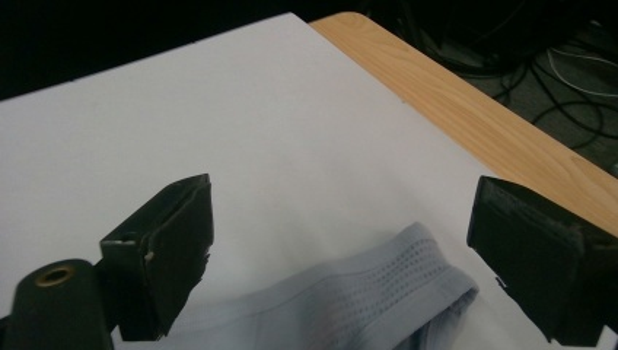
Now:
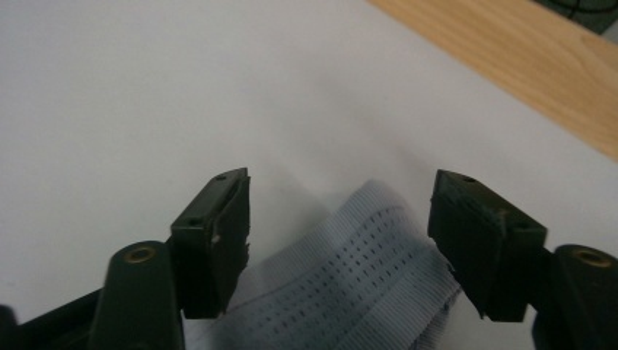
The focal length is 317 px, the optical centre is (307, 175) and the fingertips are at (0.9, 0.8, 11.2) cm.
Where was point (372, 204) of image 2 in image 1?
[417, 236]
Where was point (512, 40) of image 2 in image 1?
[519, 151]
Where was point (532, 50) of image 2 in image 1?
[534, 160]
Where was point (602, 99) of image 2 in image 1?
[584, 203]
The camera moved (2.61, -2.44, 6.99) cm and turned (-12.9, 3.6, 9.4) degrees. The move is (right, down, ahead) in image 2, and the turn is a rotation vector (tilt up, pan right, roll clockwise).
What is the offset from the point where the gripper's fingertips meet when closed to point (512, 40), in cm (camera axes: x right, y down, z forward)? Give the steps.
Match in image 1: (519, 151)
Lens distortion: small
Without the rotation = (519, 151) rotated by (12.9, -3.6, -9.4) degrees = (489, 45)
Disparity in x = 489 - 512 = -23 px
Pixels from centre = 489 - 307 = 182 px
Depth = (focal length * move right - pixels from centre * move ahead) / disparity = (317 * 2.61 - 182 * 6.99) / (-23) = (827.37 - 1272.18) / (-23) = -444.81 / (-23) = 19.3 cm
Right of the camera = (x - centre x) * depth / focal length = (512 - 307) * 19.3 / 317 = 12.5 cm
Down from the camera = (y - centre y) * depth / focal length = (40 - 175) * 19.3 / 317 = -8.2 cm
Offset = (right, down, depth) - fingertips = (12.5, -8.2, 19.3) - (0.9, 0.8, 11.2) = (11.6, -9.0, 8.1) cm
Is that point where the fingertips would close? no
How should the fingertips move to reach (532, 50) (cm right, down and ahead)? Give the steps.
Match in image 1: (534, 160)
Lens distortion: small
Without the rotation = (534, 160) rotated by (12.9, -3.6, -9.4) degrees = (504, 53)
Disparity in x = 504 - 532 = -28 px
Pixels from centre = 504 - 307 = 197 px
Depth = (focal length * move right - pixels from centre * move ahead) / disparity = (317 * 2.61 - 197 * 6.99) / (-28) = (827.37 - 1377.03) / (-28) = -549.66 / (-28) = 19.6 cm
Right of the camera ~ 14.1 cm
Down from the camera ~ -7.8 cm
Offset = (right, down, depth) - fingertips = (14.1, -7.8, 19.6) - (0.9, 0.8, 11.2) = (13.2, -8.6, 8.4) cm
Is that point where the fingertips would close? no
